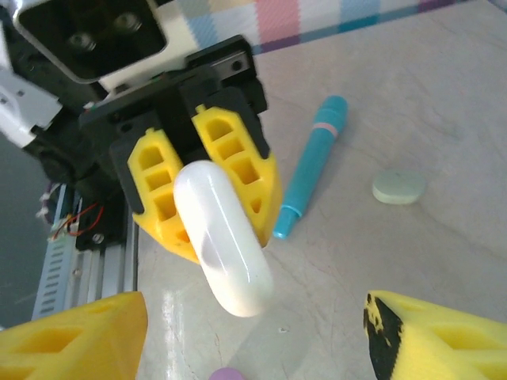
Which horizontal direction in the frame leads the pale mint case at column 398, row 187 to the teal cylinder?
A. right B. left
B
Looking at the gripper camera image, is the teal cylinder narrower than 2 cm?
A. Yes B. No
B
